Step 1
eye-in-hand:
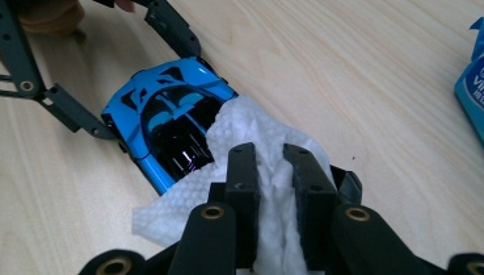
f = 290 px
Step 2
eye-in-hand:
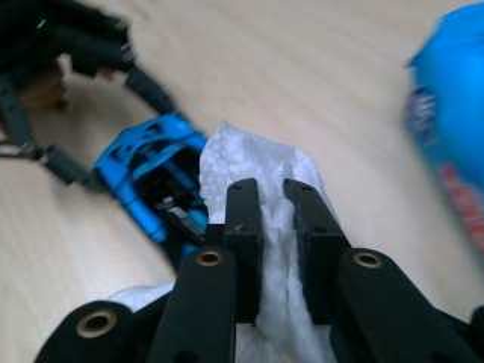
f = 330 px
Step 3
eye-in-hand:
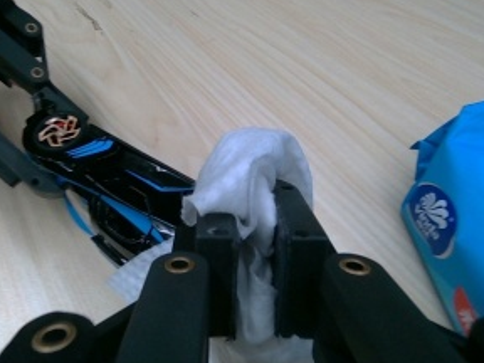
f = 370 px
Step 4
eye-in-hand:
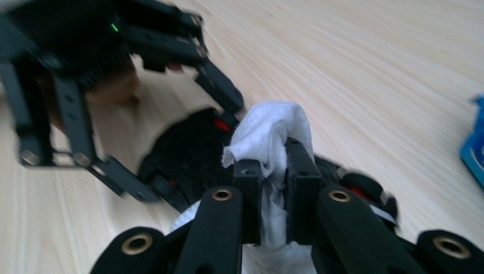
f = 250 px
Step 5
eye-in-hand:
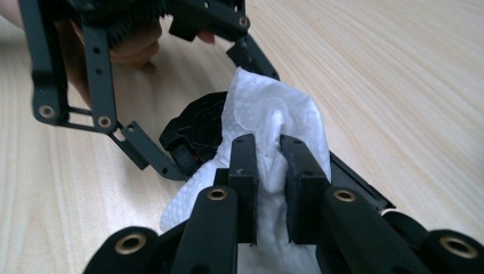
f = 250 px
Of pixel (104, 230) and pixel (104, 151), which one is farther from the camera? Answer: pixel (104, 151)
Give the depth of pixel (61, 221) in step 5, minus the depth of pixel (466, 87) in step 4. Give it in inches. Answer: -2.4
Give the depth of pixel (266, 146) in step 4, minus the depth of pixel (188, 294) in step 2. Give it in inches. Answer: 1.2
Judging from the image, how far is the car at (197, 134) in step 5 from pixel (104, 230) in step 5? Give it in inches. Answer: 2.9
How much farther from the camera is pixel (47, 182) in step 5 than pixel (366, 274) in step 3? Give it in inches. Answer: 3.3
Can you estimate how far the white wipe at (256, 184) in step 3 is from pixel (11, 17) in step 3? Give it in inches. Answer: 5.9
